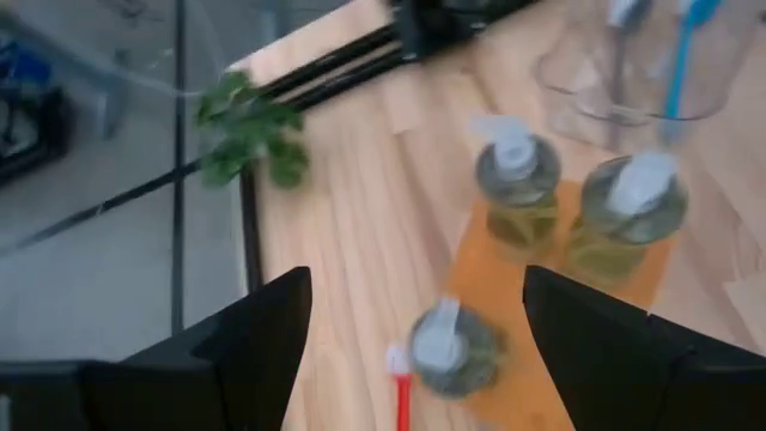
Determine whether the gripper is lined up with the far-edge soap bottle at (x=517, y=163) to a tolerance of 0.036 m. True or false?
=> False.
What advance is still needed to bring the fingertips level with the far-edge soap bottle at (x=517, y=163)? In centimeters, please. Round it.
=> 16
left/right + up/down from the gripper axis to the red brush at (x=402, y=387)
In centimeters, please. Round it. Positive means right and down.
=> (1, 27)
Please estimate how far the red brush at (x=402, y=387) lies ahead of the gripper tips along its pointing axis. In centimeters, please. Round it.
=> 25
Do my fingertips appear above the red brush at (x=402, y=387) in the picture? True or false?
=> True.
